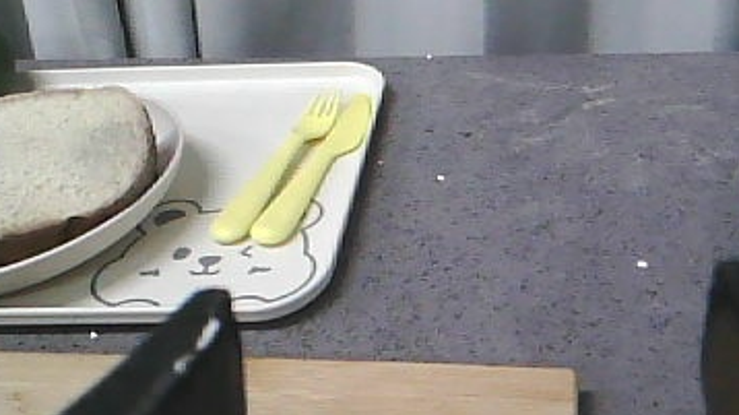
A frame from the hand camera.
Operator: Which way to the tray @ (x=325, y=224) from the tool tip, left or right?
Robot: left
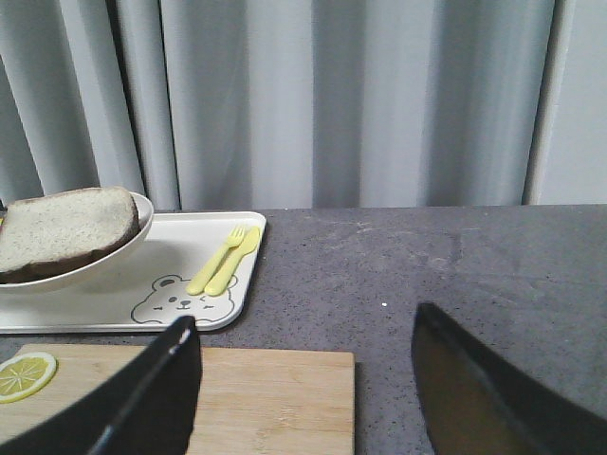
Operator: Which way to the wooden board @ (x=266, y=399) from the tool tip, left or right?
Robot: left
